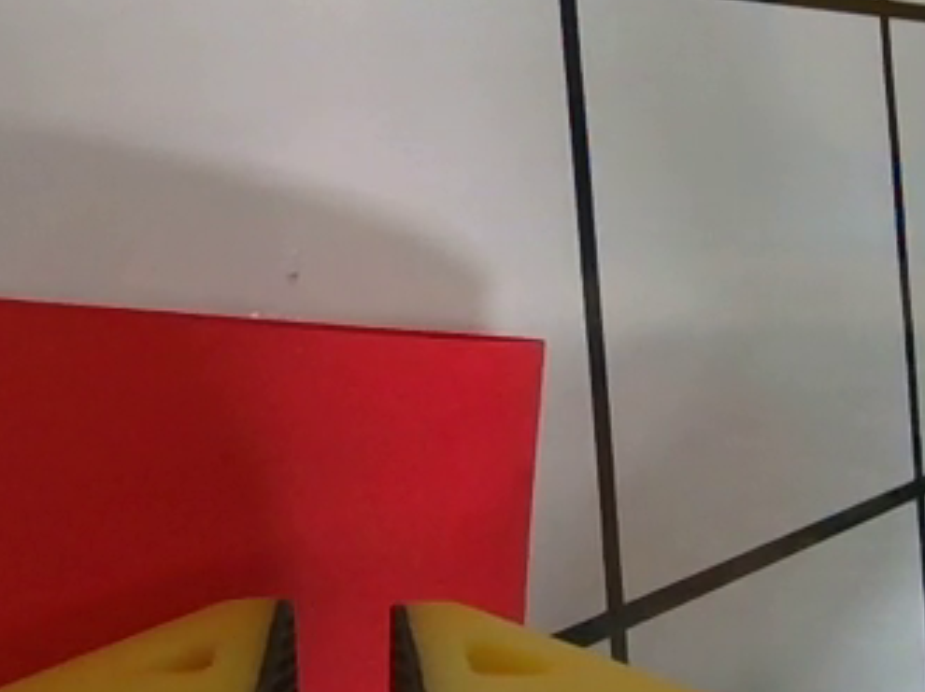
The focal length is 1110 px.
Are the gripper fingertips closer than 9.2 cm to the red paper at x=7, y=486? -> Yes
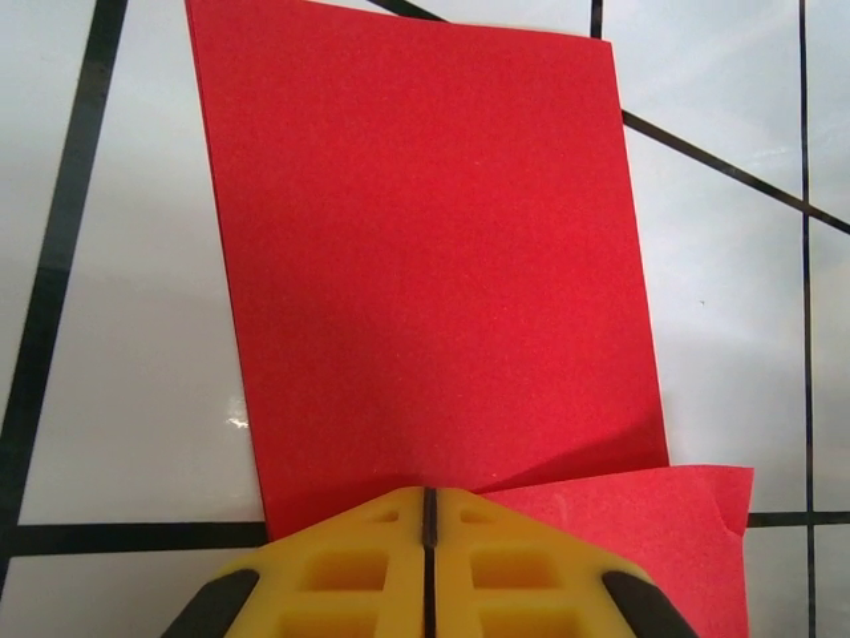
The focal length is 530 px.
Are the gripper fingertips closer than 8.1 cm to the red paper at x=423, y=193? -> Yes
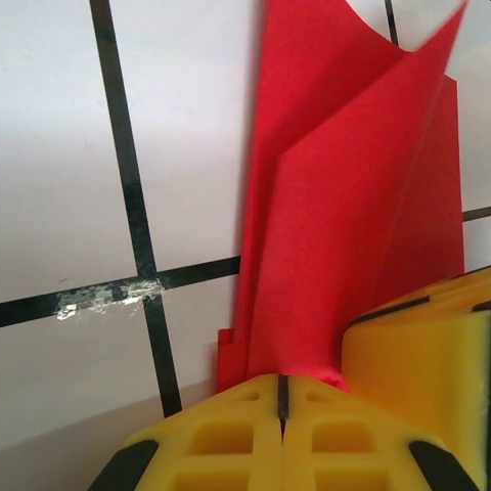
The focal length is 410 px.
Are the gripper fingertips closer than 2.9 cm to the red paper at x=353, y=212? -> No
